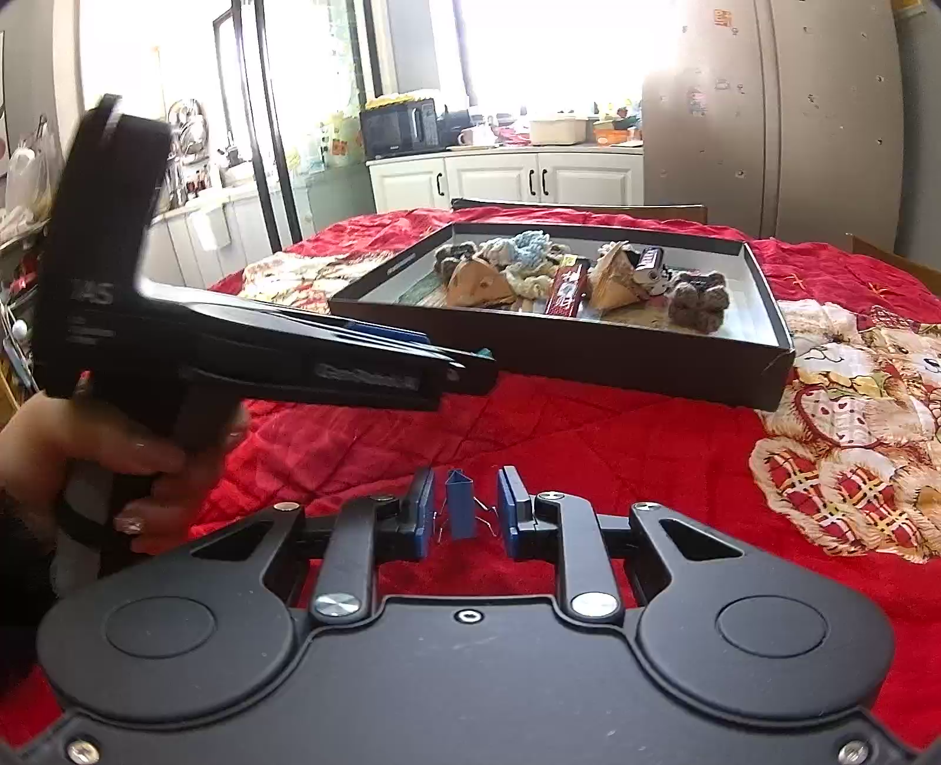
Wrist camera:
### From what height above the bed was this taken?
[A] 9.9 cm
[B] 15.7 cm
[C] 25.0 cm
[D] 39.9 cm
[B]

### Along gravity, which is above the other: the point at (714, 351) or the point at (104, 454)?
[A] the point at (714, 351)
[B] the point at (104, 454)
[B]

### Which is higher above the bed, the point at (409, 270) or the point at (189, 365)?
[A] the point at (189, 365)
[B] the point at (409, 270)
[A]

